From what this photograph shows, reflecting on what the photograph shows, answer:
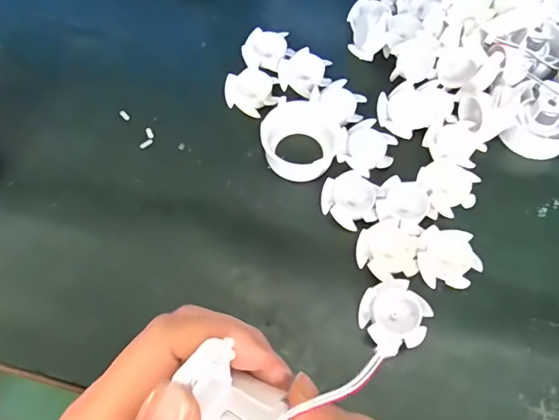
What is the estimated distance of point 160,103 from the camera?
0.36 meters

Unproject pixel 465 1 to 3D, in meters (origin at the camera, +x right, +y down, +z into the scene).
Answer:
(0.142, -0.159, 0.360)

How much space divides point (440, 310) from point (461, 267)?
3.1 centimetres

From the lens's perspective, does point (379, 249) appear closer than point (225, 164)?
Yes

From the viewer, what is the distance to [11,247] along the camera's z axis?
299mm

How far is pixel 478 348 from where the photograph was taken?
282 mm

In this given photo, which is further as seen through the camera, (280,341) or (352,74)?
(352,74)

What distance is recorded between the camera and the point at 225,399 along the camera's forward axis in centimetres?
16.9

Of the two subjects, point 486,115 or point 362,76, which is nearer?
point 486,115

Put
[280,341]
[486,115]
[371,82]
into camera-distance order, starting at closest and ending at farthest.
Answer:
[280,341], [486,115], [371,82]

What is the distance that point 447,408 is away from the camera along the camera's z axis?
0.874ft

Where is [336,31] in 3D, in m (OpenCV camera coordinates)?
(0.048, -0.149, 0.395)

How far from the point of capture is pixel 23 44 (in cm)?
38.3

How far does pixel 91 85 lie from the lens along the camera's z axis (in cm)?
36.9

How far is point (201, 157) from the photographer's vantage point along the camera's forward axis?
34.1 cm

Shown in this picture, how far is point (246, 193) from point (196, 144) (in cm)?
5.7

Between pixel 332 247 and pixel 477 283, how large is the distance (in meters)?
0.10

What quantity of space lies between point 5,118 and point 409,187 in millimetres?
292

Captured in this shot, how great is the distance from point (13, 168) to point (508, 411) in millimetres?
349

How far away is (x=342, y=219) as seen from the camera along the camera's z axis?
1.038 ft

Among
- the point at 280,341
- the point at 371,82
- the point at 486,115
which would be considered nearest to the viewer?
the point at 280,341

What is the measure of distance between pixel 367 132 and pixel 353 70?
2.32 inches

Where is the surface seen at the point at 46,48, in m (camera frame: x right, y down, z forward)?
(-0.190, -0.132, 0.386)
